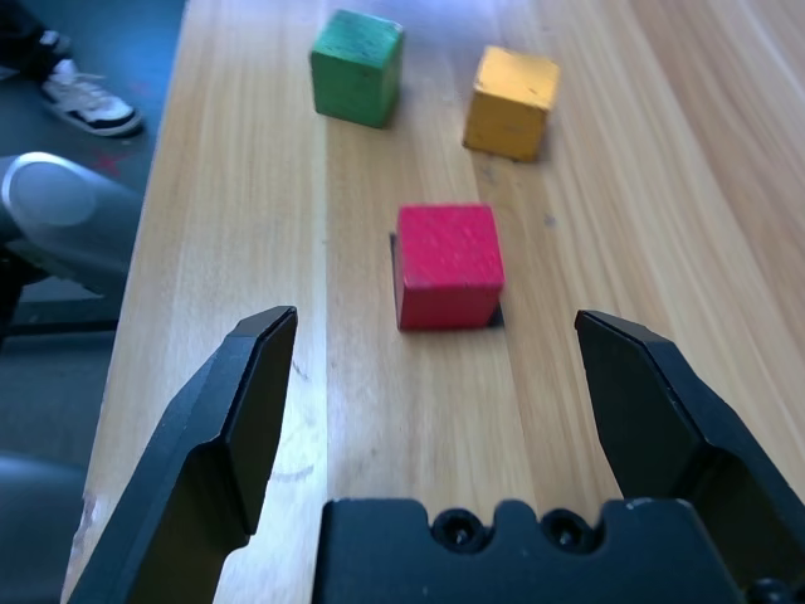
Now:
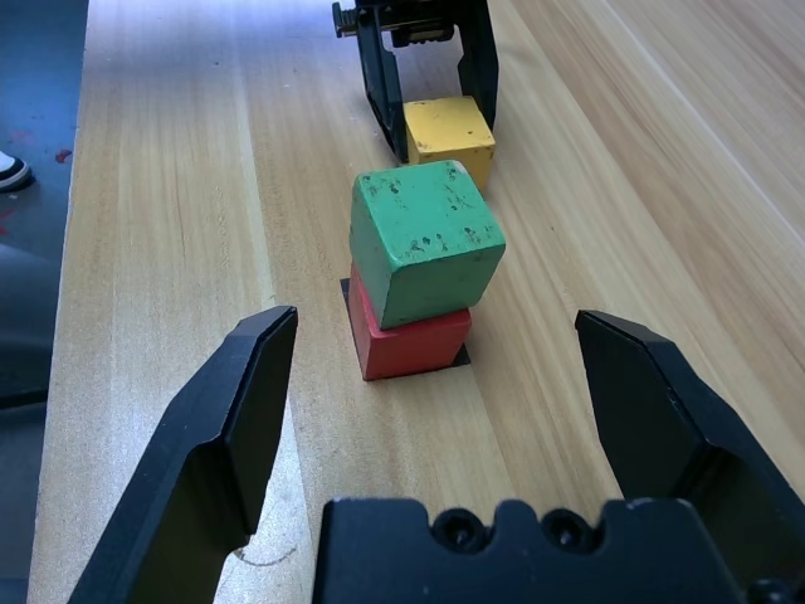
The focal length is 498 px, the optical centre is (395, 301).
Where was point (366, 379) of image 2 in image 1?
[400, 328]
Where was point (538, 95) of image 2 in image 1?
[624, 68]
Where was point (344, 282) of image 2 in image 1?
[392, 236]
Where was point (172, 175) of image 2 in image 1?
[250, 122]
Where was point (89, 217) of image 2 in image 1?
[174, 154]
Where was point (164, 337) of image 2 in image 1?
[223, 267]
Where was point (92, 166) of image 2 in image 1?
[181, 109]
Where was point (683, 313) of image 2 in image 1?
[743, 308]
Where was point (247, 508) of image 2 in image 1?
on the gripper
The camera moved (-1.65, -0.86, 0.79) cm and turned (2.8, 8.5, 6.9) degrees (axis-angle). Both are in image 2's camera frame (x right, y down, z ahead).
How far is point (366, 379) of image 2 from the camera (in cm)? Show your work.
Same point in image 1: (400, 328)
Lens distortion: small
With the camera's turn undone = (400, 328) rotated by (-2.8, -8.5, -6.9) degrees = (330, 357)
Disparity in x = 330 - 366 = -36 px
Pixels from centre = 330 - 395 = -65 px
Depth = (focal length * move right - pixels from centre * move ahead) / disparity = (498 * (-1.65) - (-65) * 0.79) / (-36) = (-821.7 - (-51.35)) / (-36) = -770.35 / (-36) = 21.4 cm
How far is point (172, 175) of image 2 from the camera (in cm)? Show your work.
Same point in image 1: (250, 122)
Lens distortion: small
With the camera's turn undone = (250, 122) rotated by (-2.8, -8.5, -6.9) degrees = (148, 163)
Disparity in x = 148 - 172 = -24 px
Pixels from centre = 148 - 395 = -247 px
Depth = (focal length * move right - pixels from centre * move ahead) / disparity = (498 * (-1.65) - (-247) * 0.79) / (-24) = (-821.7 - (-195.13)) / (-24) = -626.57 / (-24) = 26.1 cm
